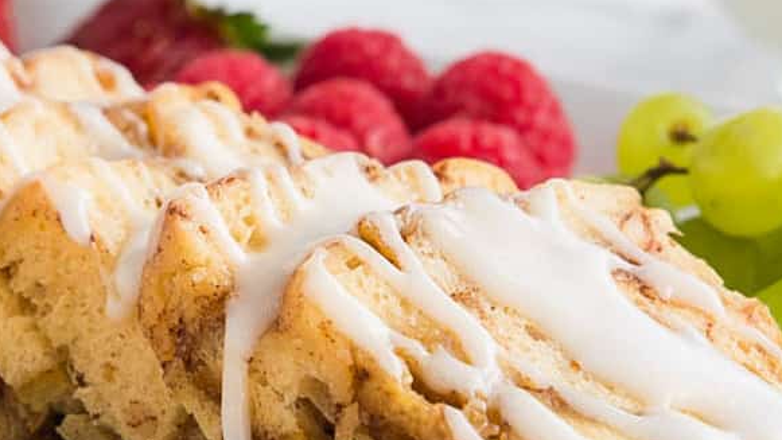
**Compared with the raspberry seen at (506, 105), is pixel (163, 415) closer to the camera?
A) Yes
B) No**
A

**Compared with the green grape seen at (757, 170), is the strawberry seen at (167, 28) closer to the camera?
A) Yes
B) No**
B

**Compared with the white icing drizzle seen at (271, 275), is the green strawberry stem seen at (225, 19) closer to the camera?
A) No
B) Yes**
A

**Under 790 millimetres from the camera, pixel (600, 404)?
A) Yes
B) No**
A

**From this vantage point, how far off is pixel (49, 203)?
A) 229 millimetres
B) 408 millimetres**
B

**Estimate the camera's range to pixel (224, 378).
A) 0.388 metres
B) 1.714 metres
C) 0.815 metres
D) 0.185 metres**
A

